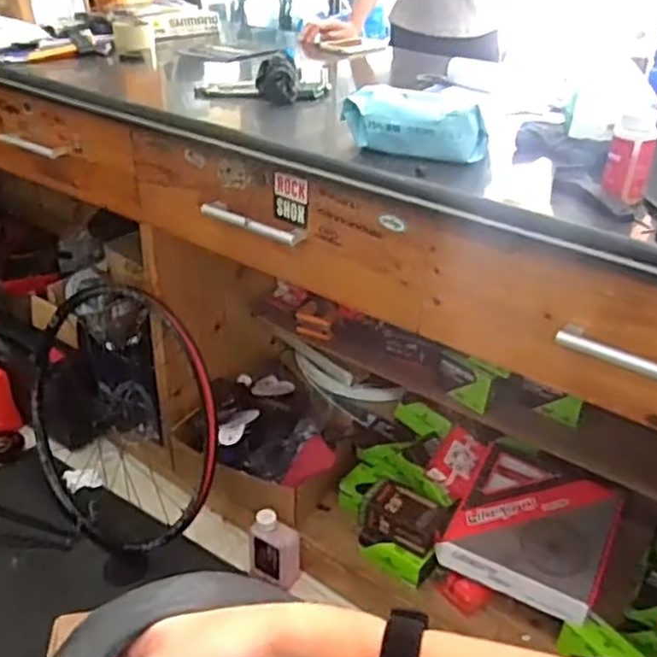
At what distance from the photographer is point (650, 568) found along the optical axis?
1189mm

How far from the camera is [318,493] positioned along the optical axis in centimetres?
140.9

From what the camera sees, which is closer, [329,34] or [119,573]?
[119,573]

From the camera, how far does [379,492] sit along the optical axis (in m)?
1.27

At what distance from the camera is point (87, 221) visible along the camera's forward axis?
1.91 metres

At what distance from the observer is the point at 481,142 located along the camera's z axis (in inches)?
33.66

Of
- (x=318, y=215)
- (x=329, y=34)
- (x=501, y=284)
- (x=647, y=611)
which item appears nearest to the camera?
(x=501, y=284)

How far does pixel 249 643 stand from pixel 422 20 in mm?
1964

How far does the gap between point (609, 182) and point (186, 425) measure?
1016 mm

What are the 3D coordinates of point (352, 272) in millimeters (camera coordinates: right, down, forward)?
(35, -80, 987)

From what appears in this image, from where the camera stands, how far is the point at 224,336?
5.072 feet

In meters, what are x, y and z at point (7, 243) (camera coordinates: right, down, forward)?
(-0.883, -0.233, 1.886)

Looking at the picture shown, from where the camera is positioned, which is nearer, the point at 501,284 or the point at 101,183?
the point at 501,284

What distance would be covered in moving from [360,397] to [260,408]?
239mm

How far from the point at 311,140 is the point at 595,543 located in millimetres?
847

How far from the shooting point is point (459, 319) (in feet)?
2.91

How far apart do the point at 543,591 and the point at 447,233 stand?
2.080ft

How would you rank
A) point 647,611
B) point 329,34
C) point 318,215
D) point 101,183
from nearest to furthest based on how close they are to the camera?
point 318,215 → point 647,611 → point 101,183 → point 329,34

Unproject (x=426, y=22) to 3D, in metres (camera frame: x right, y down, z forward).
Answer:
(0.287, -0.893, 1.979)

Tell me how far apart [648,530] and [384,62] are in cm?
152.9

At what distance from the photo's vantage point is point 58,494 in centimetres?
151.3

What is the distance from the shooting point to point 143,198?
121.0 cm

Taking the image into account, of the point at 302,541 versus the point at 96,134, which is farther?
the point at 302,541
